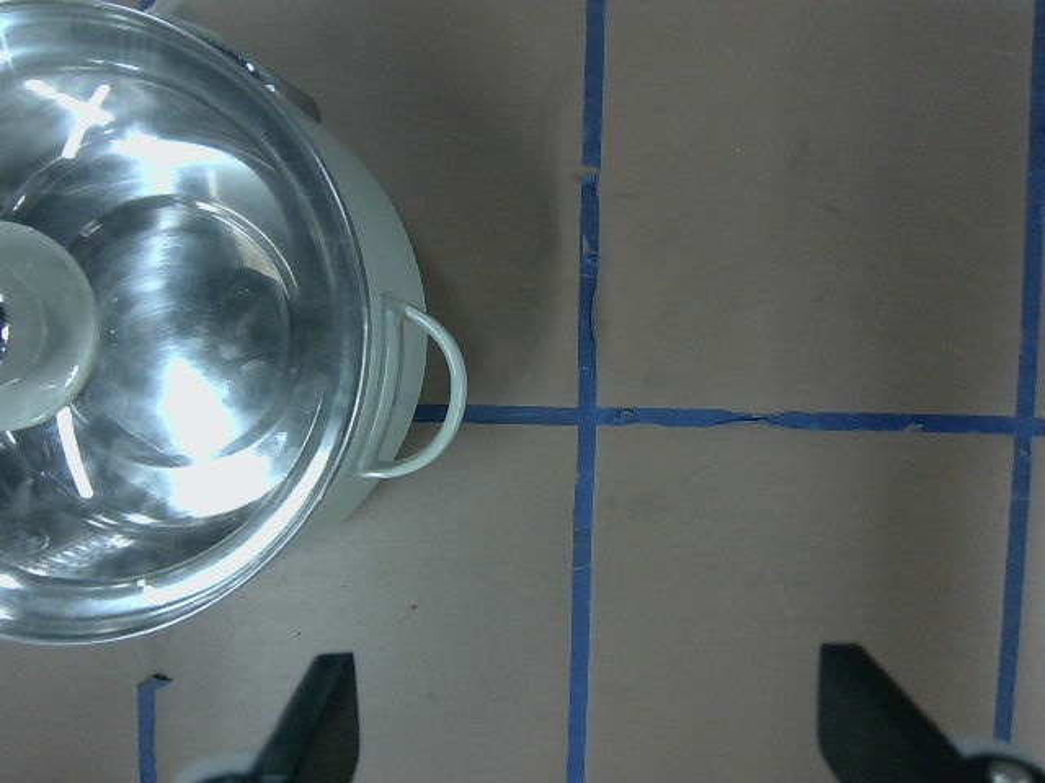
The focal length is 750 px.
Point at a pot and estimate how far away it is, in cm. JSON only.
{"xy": [216, 325], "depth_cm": 35.7}
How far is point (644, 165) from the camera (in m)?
0.40
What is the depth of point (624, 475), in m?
0.41
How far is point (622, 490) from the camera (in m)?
0.41
